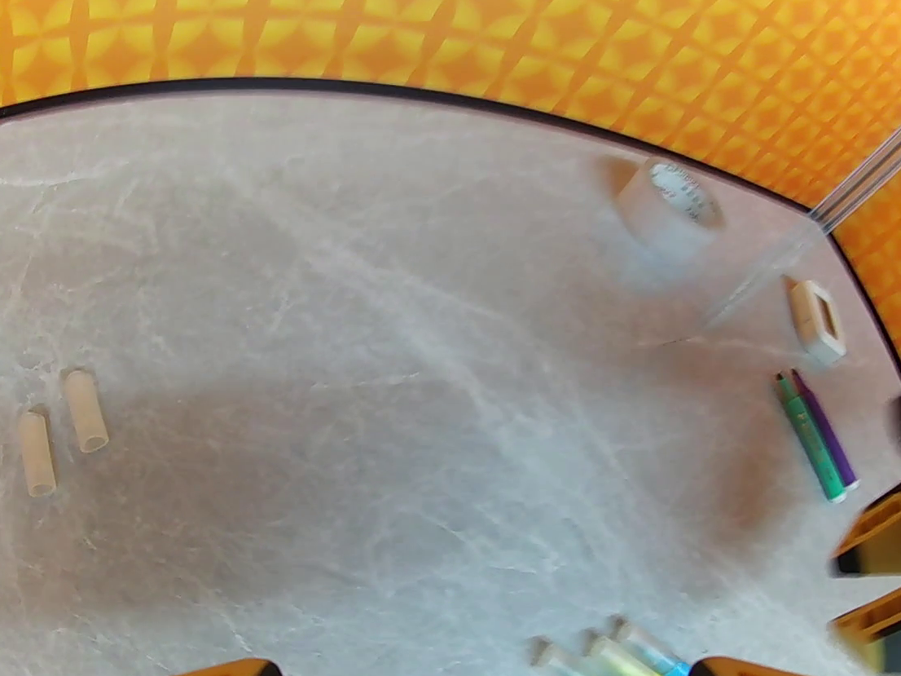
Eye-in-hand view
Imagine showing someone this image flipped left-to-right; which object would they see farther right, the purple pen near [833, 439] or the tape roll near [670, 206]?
the tape roll
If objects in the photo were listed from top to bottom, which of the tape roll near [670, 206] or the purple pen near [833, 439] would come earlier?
the tape roll
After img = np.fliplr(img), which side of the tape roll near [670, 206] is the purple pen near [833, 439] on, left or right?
left
